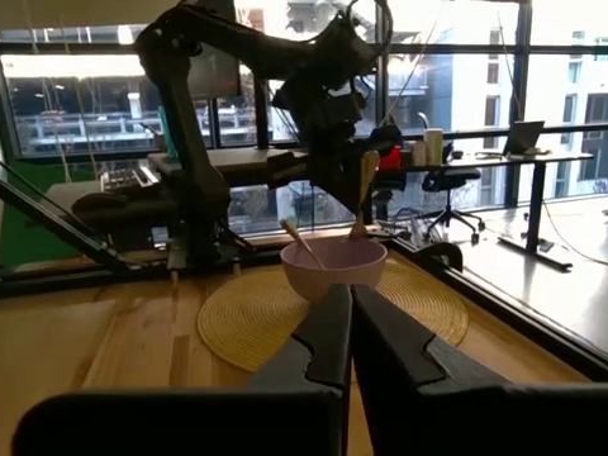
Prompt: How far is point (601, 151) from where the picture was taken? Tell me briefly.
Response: The distance from the camera to point (601, 151) is 4.294 metres.

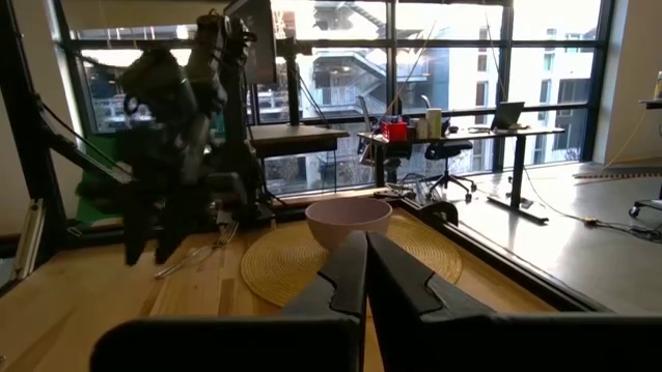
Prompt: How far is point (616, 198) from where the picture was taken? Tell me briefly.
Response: The distance from the camera to point (616, 198) is 3.218 metres.

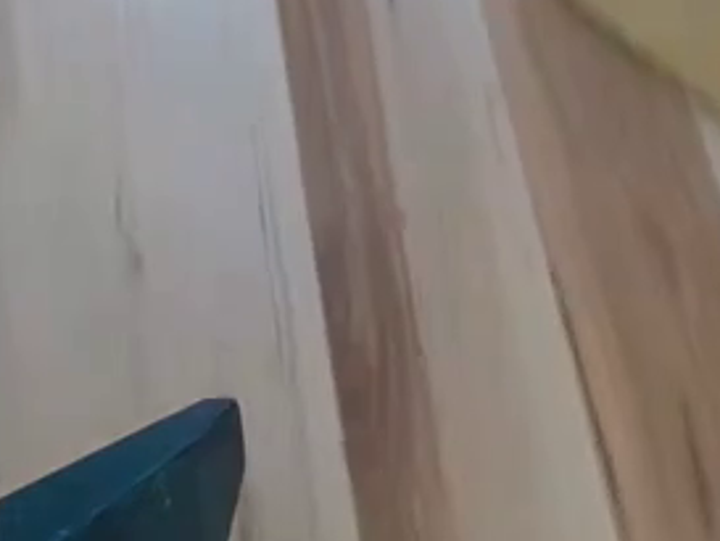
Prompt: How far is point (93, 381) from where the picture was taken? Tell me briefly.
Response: The distance from the camera to point (93, 381) is 0.142 metres.

